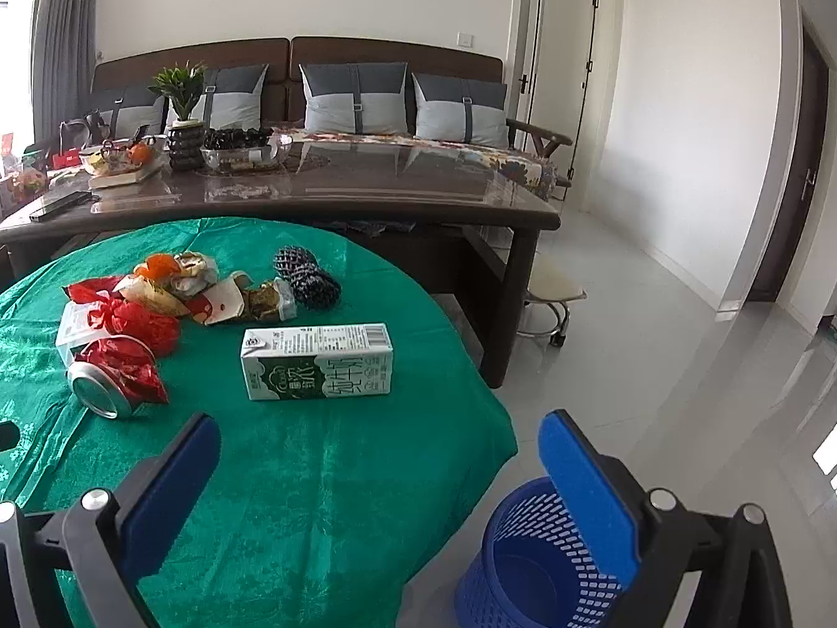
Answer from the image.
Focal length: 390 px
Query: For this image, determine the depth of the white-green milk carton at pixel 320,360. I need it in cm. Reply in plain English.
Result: The white-green milk carton at pixel 320,360 appears at a camera distance of 29.0 cm.
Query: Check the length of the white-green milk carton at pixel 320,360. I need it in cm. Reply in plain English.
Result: The length of the white-green milk carton at pixel 320,360 is about 11.6 cm.
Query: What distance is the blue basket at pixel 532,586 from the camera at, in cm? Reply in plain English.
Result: Relative to the camera, the blue basket at pixel 532,586 sits at a depth of 51.3 cm.
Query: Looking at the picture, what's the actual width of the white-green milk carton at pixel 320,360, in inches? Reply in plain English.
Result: To fit around the white-green milk carton at pixel 320,360, the fingers should spread 2.3 in.
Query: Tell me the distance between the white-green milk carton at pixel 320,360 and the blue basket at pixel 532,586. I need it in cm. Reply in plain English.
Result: The estimated distance from the blue basket at pixel 532,586 to the white-green milk carton at pixel 320,360 is 59.2 cm.
